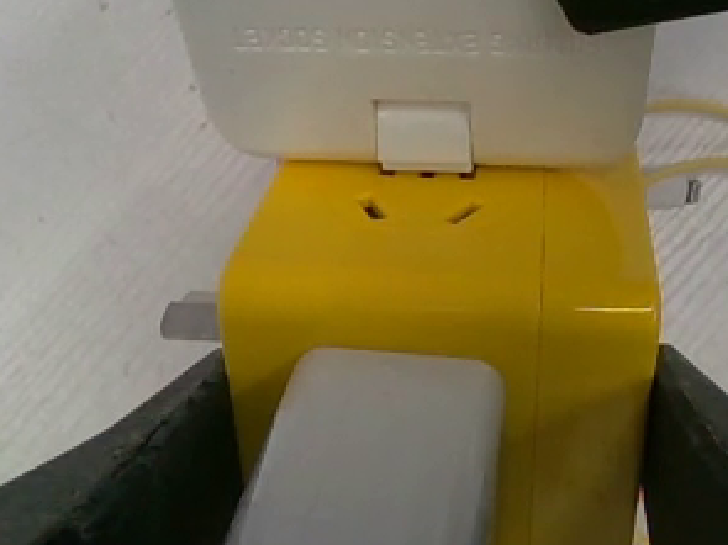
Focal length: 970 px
Can you tell if the point at 233,447 is more than 30 cm away from the camera?
A: No
B: Yes
A
Work out whether the point at 383,72 or the point at 711,538 is the more distant one.
A: the point at 383,72
B: the point at 711,538
A
Find the depth of the point at 299,149.
A: 3.5 cm
B: 27.5 cm
C: 13.9 cm
D: 7.0 cm
C
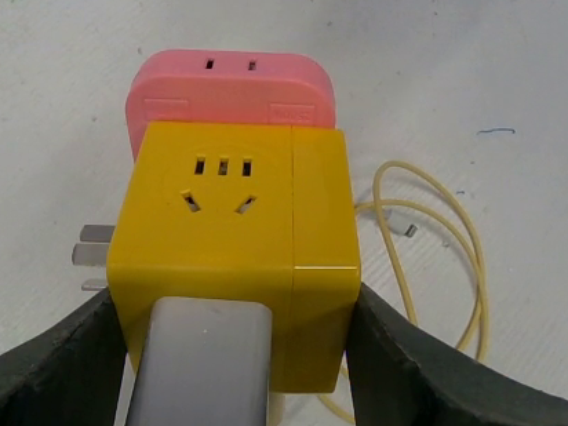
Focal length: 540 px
Can you tell if the point at 109,179 is more than 10 cm away from the camera?
A: No
B: Yes
B
Work out whether the point at 510,297 or the point at 268,173 is the more distant one.
A: the point at 268,173
B: the point at 510,297
B
Find the depth of the point at 230,335.
A: 11.3 cm
B: 6.4 cm
A
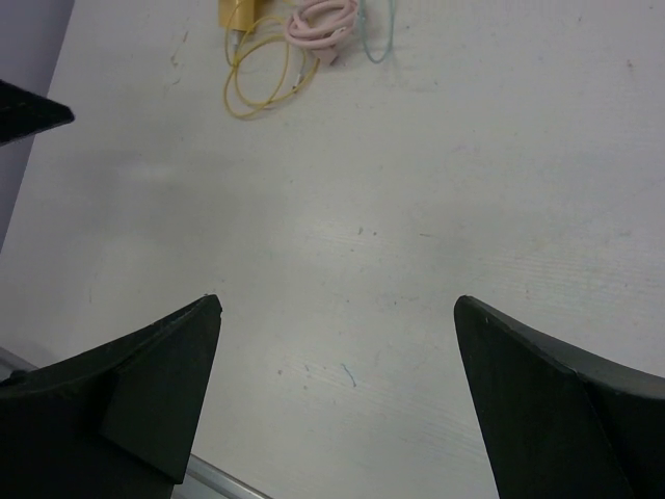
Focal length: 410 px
Can you tell if the point at 649,260 is more than 10 cm away from the camera?
A: Yes
B: No
A
Work out whether the point at 324,17 or the point at 148,108 is the more distant one.
A: the point at 324,17
B: the point at 148,108
B
Find the depth of the point at 187,293.
A: 47.5 cm
B: 96.4 cm
A
